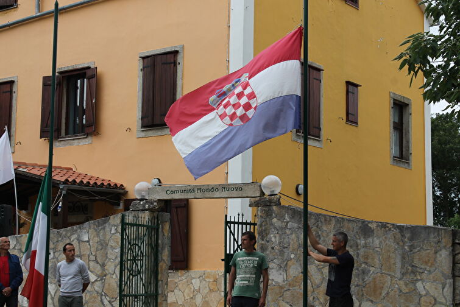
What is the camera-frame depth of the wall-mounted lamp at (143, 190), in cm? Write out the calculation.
Edge pixels: (142, 181), (142, 199)
Real size across the view ≈ 29.6 cm
Size in pixels = 199 - 181 = 18 px
Focal length ≈ 750 px
Depth = focal length × real size / size in pixels = 750 × 29.6 / 18 = 1233.3 cm
